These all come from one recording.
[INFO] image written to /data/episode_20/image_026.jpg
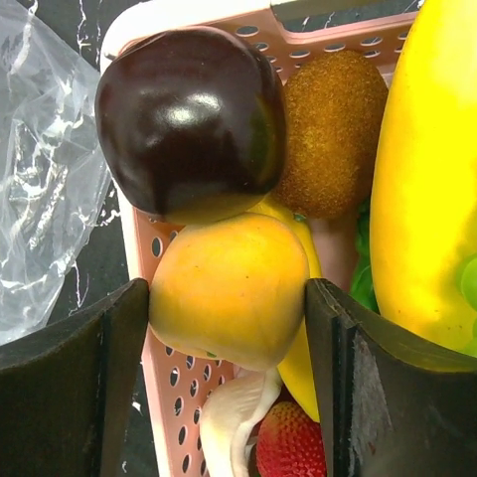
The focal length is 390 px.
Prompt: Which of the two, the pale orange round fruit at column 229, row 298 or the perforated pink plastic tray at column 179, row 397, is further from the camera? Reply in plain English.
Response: My answer is the perforated pink plastic tray.

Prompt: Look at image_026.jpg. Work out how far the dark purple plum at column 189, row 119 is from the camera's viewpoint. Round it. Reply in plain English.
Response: Maybe 11 cm.

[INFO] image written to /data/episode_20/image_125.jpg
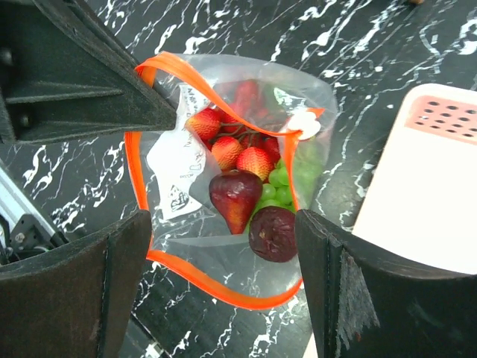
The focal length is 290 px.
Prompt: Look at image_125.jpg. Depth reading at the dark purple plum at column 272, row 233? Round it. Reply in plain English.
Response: Looks like 24 cm.

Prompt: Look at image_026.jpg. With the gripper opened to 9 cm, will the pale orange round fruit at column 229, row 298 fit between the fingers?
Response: yes

